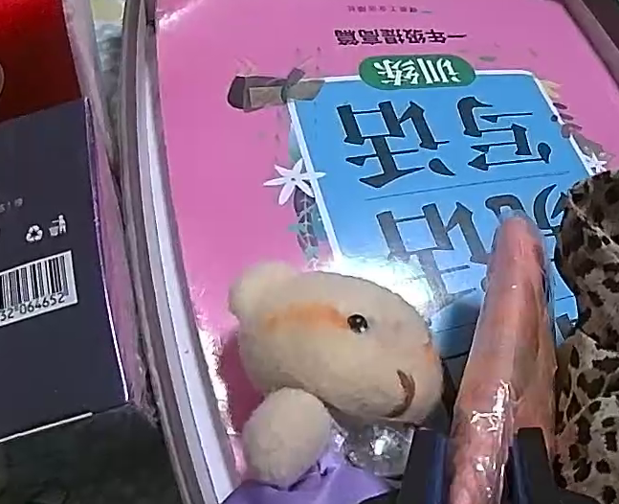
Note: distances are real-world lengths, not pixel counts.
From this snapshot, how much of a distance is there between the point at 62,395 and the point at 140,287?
0.045 meters

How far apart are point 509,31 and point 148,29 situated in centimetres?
16.4

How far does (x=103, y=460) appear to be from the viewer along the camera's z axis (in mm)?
130

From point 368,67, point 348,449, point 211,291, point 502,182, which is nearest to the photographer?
point 348,449

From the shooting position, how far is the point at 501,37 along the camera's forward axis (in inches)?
9.94

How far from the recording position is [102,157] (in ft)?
0.435

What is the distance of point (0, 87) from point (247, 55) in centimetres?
11.3

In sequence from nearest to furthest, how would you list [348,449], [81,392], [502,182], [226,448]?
[81,392]
[348,449]
[226,448]
[502,182]

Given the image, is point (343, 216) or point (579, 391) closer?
point (579, 391)

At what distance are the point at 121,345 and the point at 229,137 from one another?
0.368 ft

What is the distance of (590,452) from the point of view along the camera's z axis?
0.116m

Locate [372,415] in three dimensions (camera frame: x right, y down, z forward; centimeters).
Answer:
(1.3, 3.6, 12.6)

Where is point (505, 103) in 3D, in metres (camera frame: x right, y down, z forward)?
(0.079, -0.063, 0.231)

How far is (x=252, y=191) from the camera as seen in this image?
0.194 m

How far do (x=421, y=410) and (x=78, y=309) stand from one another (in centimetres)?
7.6

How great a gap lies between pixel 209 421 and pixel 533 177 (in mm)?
147

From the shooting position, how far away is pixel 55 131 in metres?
0.125

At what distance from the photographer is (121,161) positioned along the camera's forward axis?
0.163m

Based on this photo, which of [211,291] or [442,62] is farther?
[442,62]

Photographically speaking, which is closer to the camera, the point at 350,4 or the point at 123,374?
the point at 123,374

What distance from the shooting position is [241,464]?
151mm

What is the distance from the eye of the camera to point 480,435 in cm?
10.8

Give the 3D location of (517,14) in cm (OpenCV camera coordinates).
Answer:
(9.6, -12.0, 26.4)
